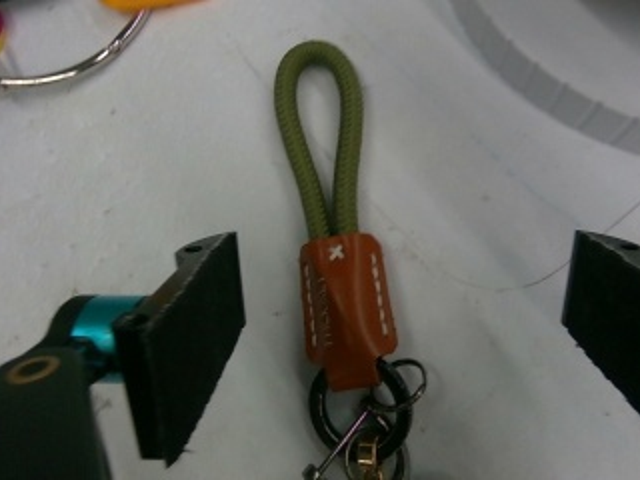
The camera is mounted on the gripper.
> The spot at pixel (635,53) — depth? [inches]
4.4 in
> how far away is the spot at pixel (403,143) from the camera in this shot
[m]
0.132 m
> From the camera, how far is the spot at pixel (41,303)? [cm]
14.3 cm
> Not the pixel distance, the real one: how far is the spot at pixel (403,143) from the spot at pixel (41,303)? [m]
0.123 m
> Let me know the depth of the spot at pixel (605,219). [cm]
11.6 cm
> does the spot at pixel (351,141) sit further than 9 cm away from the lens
yes
